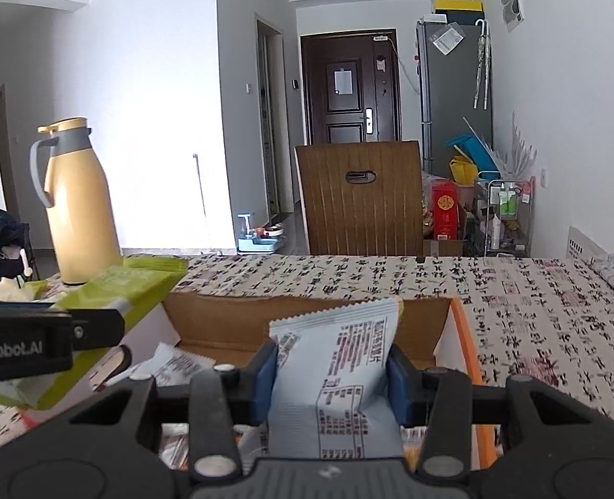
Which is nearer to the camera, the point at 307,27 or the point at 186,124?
the point at 186,124

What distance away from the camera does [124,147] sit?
2905mm

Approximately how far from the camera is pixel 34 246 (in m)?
3.497

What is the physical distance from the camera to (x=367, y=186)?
1.180m

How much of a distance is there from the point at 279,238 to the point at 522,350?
2756mm

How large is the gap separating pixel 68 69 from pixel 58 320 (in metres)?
3.827

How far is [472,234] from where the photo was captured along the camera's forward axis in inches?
80.72

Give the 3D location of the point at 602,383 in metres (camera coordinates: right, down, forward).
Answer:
(0.281, 0.127, 0.277)

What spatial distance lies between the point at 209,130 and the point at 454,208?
1.830 meters

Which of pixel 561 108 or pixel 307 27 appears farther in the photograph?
pixel 307 27

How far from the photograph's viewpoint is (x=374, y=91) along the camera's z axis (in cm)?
439.9

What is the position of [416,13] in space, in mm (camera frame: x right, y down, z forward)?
(1251, -2813, 3864)

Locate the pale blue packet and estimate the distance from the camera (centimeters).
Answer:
(335,354), 13.1 centimeters

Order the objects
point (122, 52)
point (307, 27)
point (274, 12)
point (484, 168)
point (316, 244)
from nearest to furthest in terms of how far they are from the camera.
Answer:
point (316, 244)
point (484, 168)
point (122, 52)
point (274, 12)
point (307, 27)

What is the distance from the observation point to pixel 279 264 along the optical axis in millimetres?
676

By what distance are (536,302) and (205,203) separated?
2716mm

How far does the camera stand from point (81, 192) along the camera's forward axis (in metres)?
0.622

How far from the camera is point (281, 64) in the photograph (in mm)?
3850
